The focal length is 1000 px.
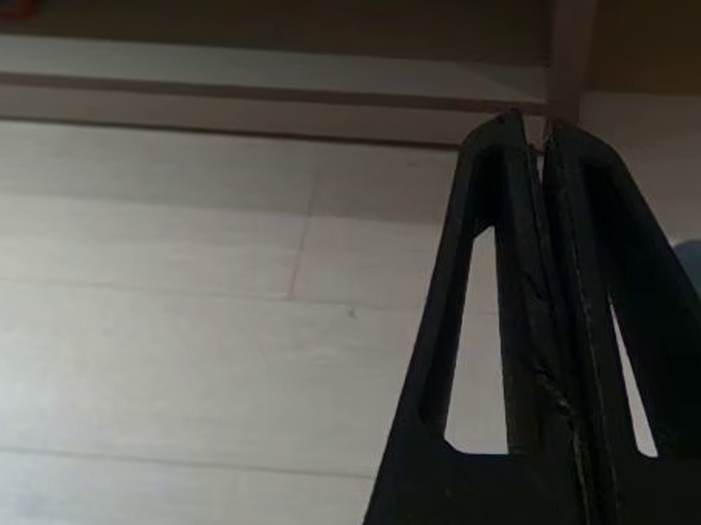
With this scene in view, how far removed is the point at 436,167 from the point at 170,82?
1.065 feet

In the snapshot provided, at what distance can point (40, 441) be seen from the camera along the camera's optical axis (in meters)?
0.932

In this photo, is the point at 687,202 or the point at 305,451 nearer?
the point at 305,451

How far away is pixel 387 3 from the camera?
1264mm

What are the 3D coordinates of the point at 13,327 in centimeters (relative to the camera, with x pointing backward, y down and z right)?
(-102.3, 6.0, -32.7)

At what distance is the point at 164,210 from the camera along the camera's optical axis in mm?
1129

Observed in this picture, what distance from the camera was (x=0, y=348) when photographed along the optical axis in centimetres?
100.6

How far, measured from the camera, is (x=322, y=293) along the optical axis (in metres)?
1.039

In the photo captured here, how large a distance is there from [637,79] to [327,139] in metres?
0.417

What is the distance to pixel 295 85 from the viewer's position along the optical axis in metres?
1.157

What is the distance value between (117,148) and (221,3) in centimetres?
23.5

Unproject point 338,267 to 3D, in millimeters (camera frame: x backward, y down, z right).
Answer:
(-1061, 2, -10)

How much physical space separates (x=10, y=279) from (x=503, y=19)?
650 millimetres

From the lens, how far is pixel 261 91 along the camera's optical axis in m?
1.160

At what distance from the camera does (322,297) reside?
40.78 inches

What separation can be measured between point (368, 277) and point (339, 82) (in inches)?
9.98

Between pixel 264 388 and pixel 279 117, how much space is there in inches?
14.36

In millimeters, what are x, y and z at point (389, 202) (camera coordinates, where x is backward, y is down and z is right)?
(-1124, -70, 46)

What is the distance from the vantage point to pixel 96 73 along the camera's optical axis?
118.3cm
